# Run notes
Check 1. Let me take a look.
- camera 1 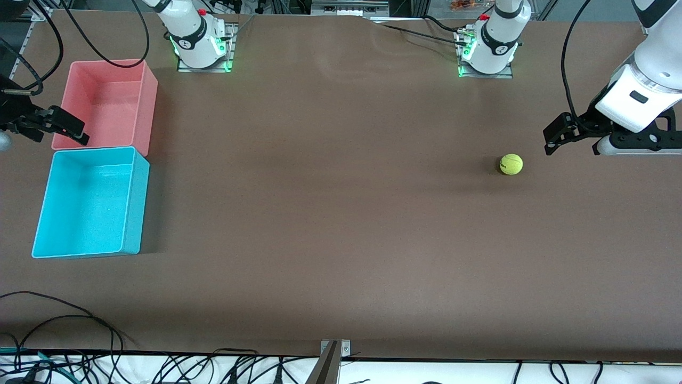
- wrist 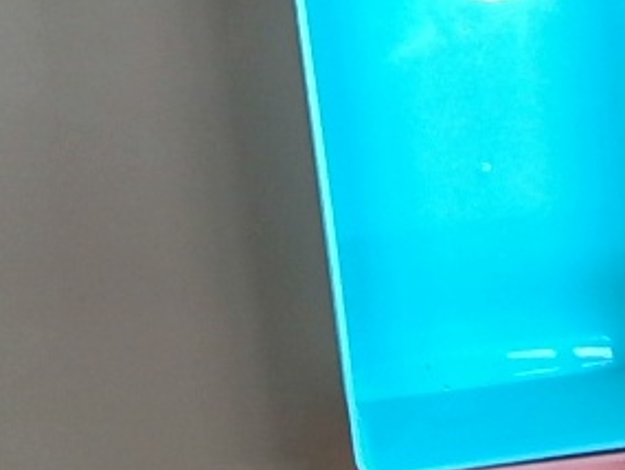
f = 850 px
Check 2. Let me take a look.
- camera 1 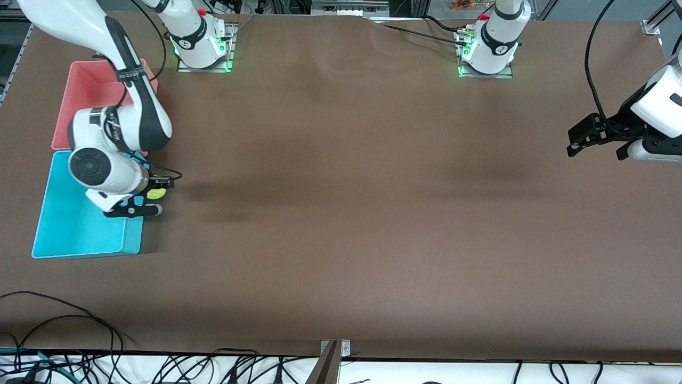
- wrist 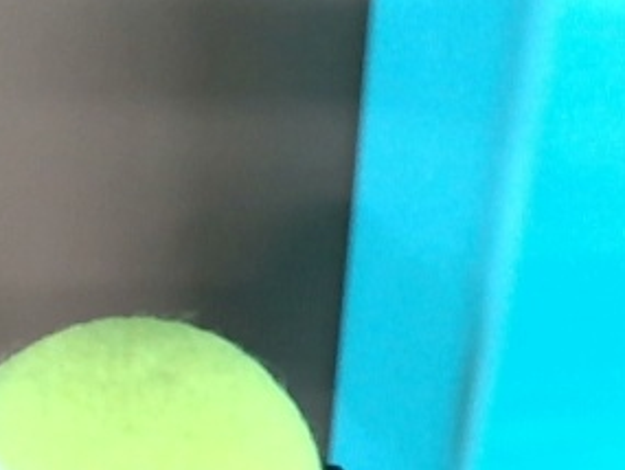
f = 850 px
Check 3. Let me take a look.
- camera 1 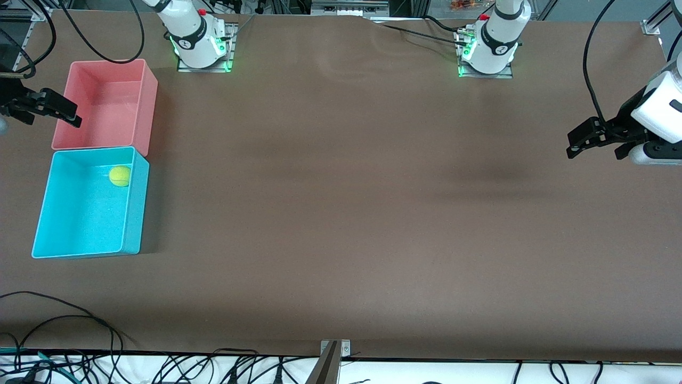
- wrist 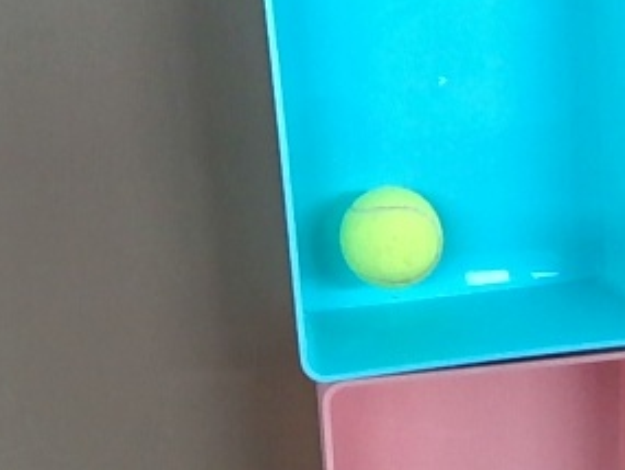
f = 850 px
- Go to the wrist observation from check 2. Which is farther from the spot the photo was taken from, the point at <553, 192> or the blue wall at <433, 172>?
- The point at <553, 192>.
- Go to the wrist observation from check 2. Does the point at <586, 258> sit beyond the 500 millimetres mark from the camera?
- No.
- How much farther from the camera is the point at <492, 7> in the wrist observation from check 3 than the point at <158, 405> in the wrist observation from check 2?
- 444 millimetres.
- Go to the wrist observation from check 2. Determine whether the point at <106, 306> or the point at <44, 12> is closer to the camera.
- The point at <44, 12>.
